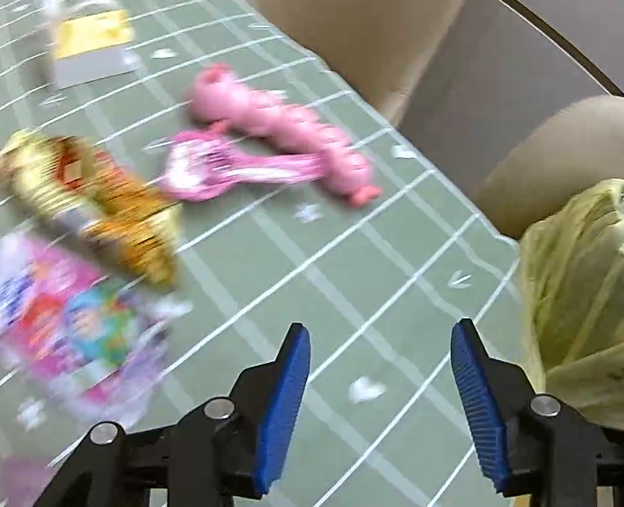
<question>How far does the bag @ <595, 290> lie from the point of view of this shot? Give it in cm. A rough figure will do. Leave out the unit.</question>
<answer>23</answer>
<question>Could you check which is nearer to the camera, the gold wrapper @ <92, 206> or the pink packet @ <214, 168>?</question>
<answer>gold wrapper</answer>
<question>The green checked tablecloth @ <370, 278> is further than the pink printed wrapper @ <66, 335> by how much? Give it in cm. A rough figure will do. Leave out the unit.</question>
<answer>7</answer>
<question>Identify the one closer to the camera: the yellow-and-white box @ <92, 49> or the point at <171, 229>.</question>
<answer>point at <171, 229></answer>
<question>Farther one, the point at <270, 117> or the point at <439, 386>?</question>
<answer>point at <270, 117></answer>
